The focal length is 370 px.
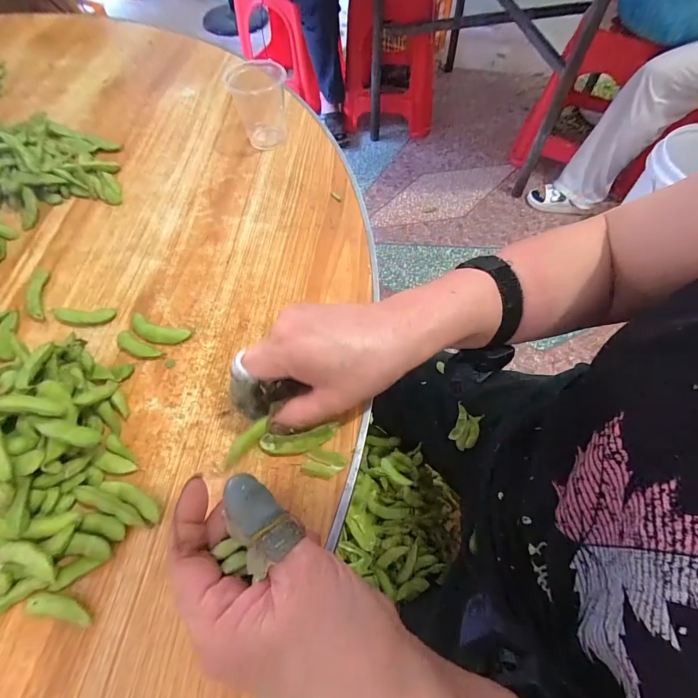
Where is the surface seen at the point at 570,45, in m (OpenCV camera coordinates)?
(0.714, -0.976, 1.183)

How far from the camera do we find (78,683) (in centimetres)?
20.5

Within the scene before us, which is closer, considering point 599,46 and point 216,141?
point 216,141

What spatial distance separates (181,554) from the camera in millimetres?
177

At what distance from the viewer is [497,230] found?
50.77 inches

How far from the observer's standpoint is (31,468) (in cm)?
22.8

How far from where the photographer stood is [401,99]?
1.432 metres

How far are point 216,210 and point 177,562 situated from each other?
0.327 m

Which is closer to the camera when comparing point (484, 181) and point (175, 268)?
point (175, 268)

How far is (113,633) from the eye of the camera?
0.216 m

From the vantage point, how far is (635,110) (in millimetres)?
1045

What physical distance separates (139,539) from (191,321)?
169 mm

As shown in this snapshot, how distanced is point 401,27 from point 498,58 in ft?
2.885

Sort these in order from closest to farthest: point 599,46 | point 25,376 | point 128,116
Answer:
1. point 25,376
2. point 128,116
3. point 599,46

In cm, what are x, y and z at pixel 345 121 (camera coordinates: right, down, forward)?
(-1.3, -94.8, 152.9)

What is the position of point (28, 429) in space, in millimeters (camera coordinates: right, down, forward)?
(-211, 53, 242)

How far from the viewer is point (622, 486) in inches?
8.30

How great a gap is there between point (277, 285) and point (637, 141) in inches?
52.50

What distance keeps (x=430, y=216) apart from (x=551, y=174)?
1.485ft

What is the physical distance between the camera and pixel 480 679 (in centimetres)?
19.3

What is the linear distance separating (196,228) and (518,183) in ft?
4.288

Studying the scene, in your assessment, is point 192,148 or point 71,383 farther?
point 192,148

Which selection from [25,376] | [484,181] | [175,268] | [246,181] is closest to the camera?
[25,376]
